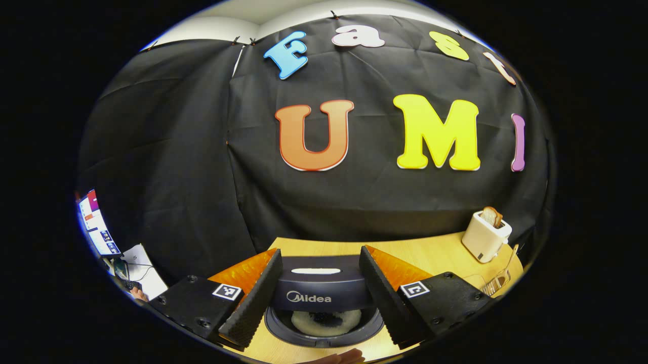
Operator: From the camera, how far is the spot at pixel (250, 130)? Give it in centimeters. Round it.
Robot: 60
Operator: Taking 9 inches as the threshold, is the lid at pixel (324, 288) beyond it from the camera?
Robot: No.
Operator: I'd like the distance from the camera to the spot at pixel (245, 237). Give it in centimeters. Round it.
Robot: 72
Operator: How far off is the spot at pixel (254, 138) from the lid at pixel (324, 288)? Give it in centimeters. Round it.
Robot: 65
